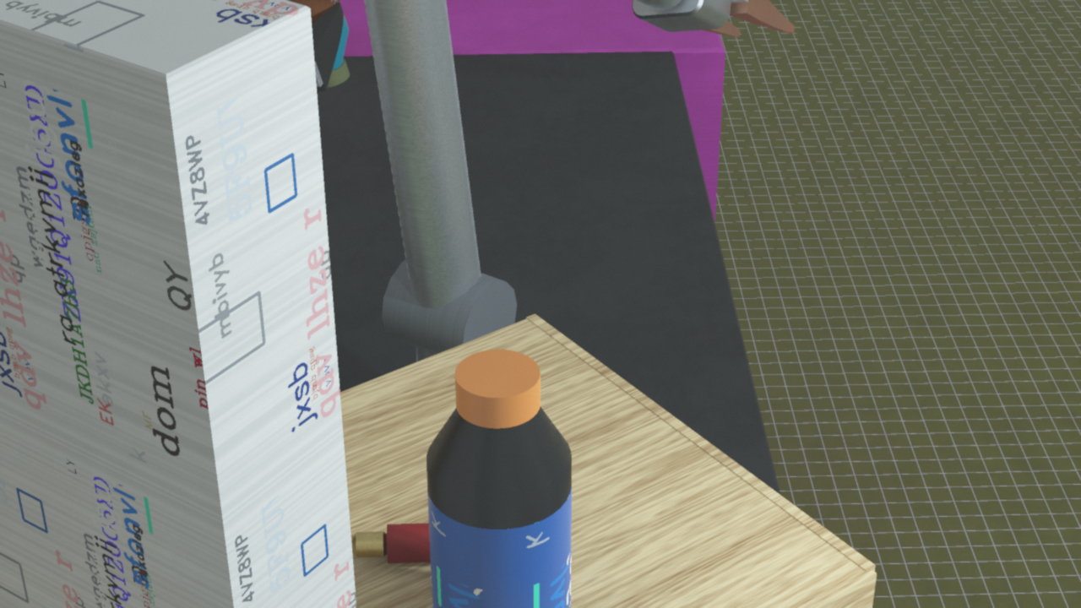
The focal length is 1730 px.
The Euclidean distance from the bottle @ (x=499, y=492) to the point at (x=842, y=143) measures 2.89 m.
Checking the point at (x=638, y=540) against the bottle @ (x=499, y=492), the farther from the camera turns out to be the point at (x=638, y=540).
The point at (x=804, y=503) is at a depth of 2.45 m.
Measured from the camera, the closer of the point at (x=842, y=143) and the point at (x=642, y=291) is the point at (x=642, y=291).
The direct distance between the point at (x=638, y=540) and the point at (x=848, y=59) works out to 3.14 m.
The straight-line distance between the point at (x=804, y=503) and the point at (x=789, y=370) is 0.33 m.
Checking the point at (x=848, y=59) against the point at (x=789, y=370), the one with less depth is the point at (x=789, y=370).
